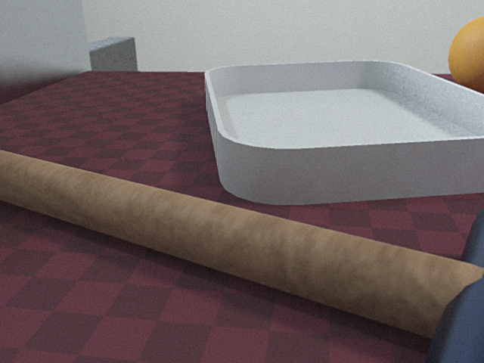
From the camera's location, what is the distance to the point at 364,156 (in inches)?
9.37

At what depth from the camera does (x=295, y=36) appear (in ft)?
10.047

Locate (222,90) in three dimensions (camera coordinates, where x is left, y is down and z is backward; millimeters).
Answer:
(18, -85, -455)

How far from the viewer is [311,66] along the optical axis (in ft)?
1.519

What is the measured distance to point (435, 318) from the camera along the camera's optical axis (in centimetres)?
14.0

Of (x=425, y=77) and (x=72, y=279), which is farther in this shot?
(x=425, y=77)

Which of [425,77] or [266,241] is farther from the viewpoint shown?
[425,77]

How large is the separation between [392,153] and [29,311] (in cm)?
17.3

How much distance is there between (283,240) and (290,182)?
0.255ft

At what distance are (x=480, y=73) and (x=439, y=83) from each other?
2.97 inches

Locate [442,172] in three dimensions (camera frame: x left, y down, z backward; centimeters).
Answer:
(-10.1, -0.4, -24.6)

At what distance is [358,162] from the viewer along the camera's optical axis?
239 mm

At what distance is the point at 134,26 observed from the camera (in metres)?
3.742

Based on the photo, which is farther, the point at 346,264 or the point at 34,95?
the point at 34,95

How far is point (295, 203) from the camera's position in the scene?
0.800 feet

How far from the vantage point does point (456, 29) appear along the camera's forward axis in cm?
256.1

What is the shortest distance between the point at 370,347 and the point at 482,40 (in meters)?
0.360
